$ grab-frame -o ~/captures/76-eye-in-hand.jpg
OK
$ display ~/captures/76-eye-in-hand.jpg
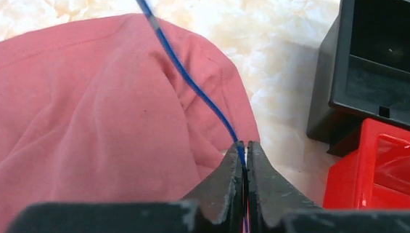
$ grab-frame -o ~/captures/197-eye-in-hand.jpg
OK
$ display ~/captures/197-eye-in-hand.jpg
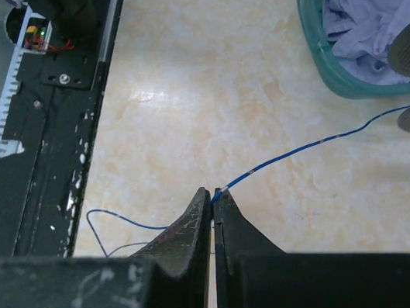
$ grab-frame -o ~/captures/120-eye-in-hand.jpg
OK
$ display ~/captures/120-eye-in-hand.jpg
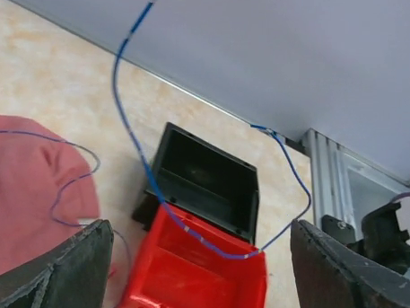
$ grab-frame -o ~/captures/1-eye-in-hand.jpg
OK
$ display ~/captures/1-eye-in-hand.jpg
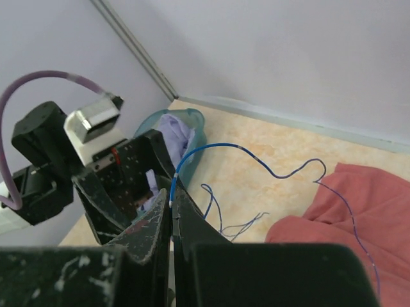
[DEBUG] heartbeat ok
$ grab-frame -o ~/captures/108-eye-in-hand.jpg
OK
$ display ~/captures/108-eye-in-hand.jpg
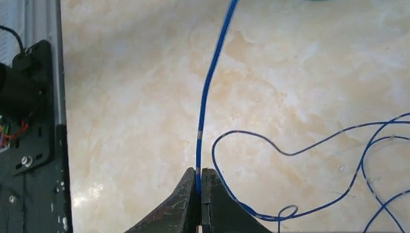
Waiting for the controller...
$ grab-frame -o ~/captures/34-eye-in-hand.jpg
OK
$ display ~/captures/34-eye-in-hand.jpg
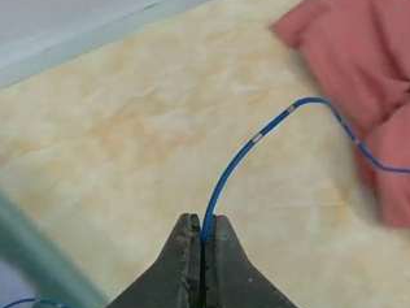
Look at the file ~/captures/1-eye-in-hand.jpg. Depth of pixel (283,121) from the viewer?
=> 740 millimetres
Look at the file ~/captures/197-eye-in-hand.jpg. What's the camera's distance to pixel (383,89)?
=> 407 millimetres
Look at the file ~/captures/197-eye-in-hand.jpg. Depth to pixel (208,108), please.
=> 486 millimetres
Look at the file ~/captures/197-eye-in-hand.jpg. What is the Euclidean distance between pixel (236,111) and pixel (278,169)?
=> 102 millimetres
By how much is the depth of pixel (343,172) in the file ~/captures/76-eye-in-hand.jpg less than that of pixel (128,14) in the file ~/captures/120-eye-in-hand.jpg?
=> 483 millimetres
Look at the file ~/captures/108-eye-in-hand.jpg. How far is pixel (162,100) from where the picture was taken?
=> 385 millimetres
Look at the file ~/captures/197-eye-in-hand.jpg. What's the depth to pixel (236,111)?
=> 486 millimetres
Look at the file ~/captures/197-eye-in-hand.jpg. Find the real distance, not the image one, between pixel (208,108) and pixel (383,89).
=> 234 millimetres
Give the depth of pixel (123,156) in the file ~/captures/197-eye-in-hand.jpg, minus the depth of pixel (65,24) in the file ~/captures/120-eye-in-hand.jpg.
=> -189 millimetres
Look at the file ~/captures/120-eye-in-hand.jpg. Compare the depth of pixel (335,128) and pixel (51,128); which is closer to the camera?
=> pixel (51,128)
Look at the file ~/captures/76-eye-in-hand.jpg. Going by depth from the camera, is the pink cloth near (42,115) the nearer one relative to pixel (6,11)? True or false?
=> true
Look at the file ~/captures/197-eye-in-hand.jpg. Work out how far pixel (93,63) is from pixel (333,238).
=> 416 millimetres
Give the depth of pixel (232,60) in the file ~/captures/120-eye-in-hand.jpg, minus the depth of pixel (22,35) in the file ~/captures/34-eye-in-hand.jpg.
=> 196 millimetres
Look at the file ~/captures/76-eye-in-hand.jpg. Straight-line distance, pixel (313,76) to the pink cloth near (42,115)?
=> 227 millimetres
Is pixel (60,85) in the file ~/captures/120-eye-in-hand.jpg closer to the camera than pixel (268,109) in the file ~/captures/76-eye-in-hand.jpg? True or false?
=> false
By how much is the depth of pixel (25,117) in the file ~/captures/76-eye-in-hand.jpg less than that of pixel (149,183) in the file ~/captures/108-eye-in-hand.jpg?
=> 103 millimetres
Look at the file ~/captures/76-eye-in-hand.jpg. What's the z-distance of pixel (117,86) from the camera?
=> 212 millimetres
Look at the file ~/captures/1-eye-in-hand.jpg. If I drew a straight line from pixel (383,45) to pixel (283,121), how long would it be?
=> 313 millimetres
